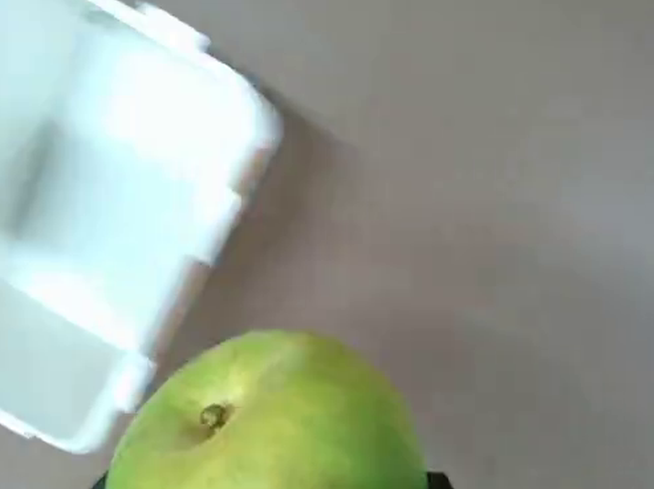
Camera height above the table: 322mm
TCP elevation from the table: 194mm
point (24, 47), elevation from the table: 72mm
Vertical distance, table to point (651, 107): 0mm
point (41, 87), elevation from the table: 51mm
